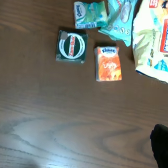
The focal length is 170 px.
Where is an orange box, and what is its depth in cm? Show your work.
Location: (108, 63)
Endpoints: (107, 46), (109, 81)
Span in the image = √((109 − 107)² + (81 − 46)²) = 35 px
True span ≈ 7.5 cm
Distance from the camera = focal length × true span ÷ span in the image = 170 × 7.5 ÷ 35 = 36.4 cm
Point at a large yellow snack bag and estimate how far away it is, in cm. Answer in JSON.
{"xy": [160, 35], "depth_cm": 38.2}
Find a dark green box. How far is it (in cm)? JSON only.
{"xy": [71, 46], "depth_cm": 36.4}
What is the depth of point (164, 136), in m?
0.083
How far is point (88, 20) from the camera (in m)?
0.361
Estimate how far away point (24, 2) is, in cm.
38.6
